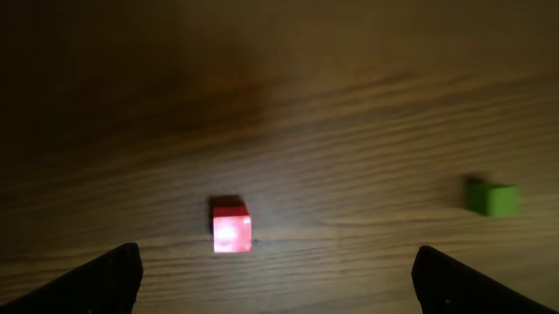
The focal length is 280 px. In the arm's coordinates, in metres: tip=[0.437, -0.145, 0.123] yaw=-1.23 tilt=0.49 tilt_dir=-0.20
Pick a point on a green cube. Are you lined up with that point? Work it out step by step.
Green cube: pixel (492, 199)
Going straight down, the gripper lands at: (240, 194)
Offset right in the image: about 0.216 m
Offset up in the image: about -0.007 m
Image right, in the arm's axes = (cos(yaw), sin(yaw)) = (cos(-1.23), sin(-1.23)) = (0.334, -0.942)
Image up, in the arm's axes = (-sin(yaw), cos(yaw)) = (0.942, 0.334)
Move = offset right * image right + offset up * image up = 0.216 * (0.334, -0.942) + (-0.007) * (0.942, 0.334) = (0.066, -0.206) m
New position = tip + move = (0.437, -0.145) + (0.066, -0.206) = (0.503, -0.351) m
Length of the move = sqrt(0.066^2 + (-0.206)^2) = 0.216 m
Lined up (within 0.02 m)? 0.216 >= 0.02, so no
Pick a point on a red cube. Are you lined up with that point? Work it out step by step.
Red cube: pixel (231, 217)
Going straight down, the gripper lands at: (240, 194)
Offset right in the image: about -0.008 m
Offset up in the image: about -0.012 m
Image right, in the arm's axes = (cos(yaw), sin(yaw)) = (cos(-1.23), sin(-1.23)) = (0.334, -0.942)
Image up, in the arm's axes = (-sin(yaw), cos(yaw)) = (0.942, 0.334)
Move = offset right * image right + offset up * image up = -0.008 * (0.334, -0.942) + (-0.012) * (0.942, 0.334) = (-0.014, 0.004) m
New position = tip + move = (0.437, -0.145) + (-0.014, 0.004) = (0.423, -0.141) m
Length of the move = sqrt((-0.014)^2 + 0.004^2) = 0.015 m
Lined up (within 0.02 m)? 0.015 < 0.02, so yes
